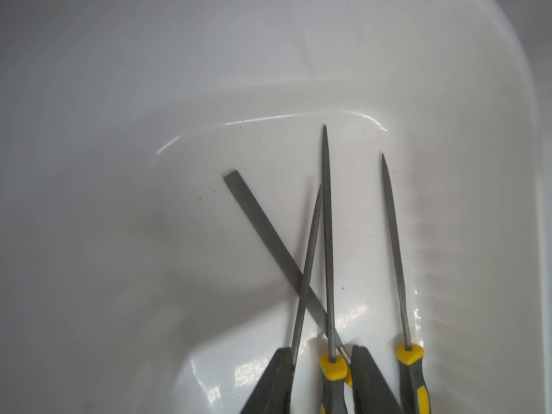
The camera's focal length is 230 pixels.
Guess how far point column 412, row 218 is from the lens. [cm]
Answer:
14 cm
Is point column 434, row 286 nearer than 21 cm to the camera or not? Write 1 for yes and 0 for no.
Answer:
1
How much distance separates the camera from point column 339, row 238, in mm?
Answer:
132 mm
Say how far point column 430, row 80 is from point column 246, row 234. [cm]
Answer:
11 cm
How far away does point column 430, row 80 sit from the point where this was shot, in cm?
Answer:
10 cm
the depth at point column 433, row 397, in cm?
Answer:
15 cm
